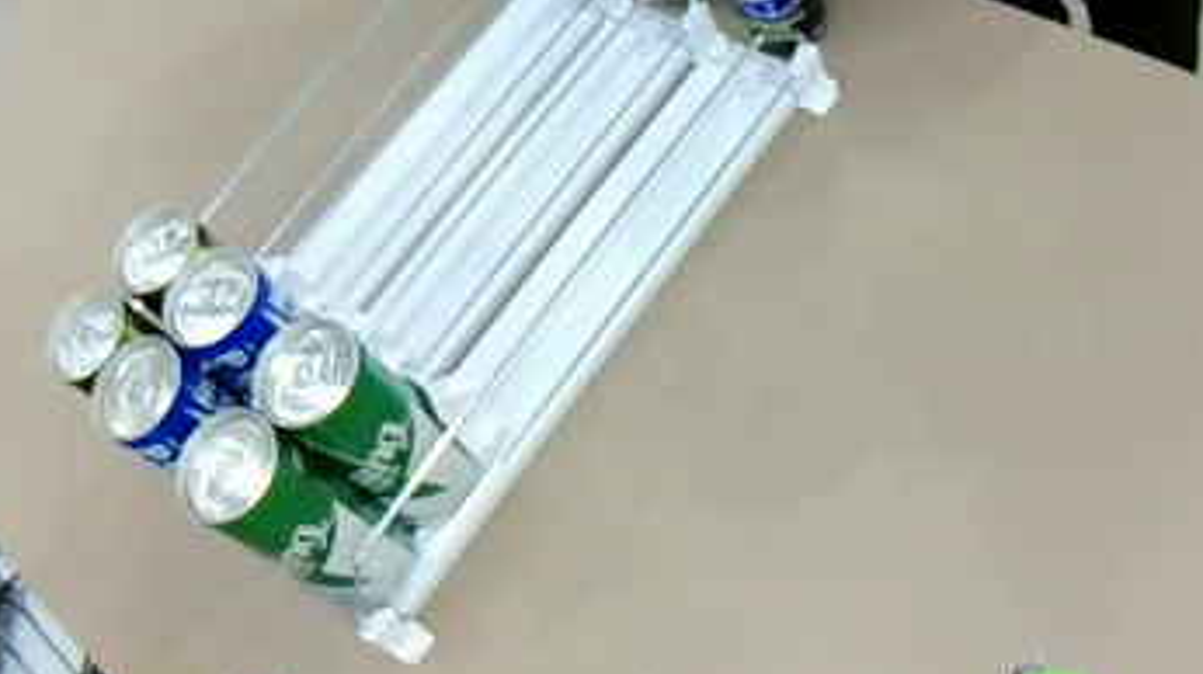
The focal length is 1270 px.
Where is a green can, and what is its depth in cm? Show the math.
Pixel: (328, 394)
Edges: (324, 468), (402, 378)
Size in the image = √((402 − 324)² + (468 − 378)²) = 119 px
Physical size ≈ 5.2 cm
Depth = focal length × physical size / size in the image = 1270 × 5.2 / 119 = 55.5 cm
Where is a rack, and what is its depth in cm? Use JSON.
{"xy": [491, 178], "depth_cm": 71.9}
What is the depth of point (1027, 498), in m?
0.556
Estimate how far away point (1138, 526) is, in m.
0.535
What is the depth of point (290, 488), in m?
0.514
